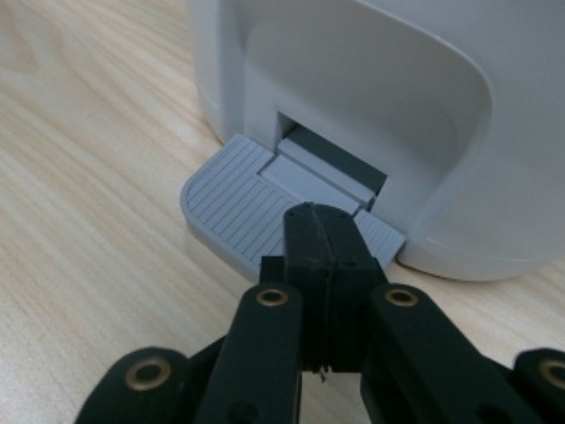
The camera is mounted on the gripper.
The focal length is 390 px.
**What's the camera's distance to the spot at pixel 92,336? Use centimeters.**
around 10.6 centimeters

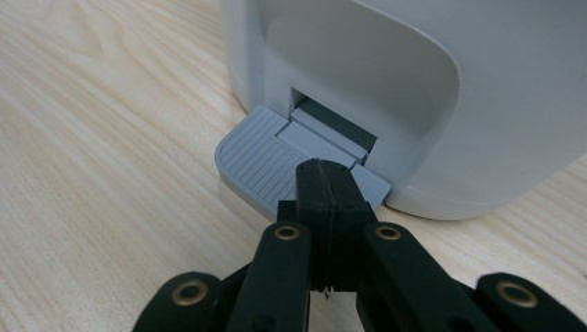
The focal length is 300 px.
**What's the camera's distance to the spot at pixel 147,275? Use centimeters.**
around 10.4 centimeters

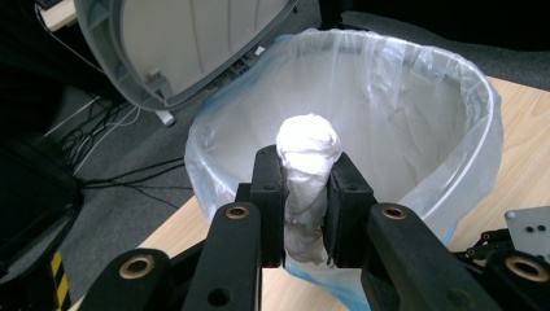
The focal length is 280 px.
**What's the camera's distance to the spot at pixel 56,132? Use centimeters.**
around 196.6 centimeters

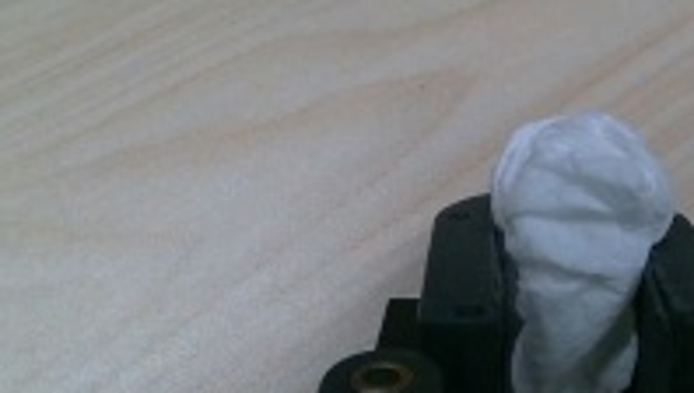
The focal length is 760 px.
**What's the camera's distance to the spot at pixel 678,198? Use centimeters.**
around 12.2 centimeters

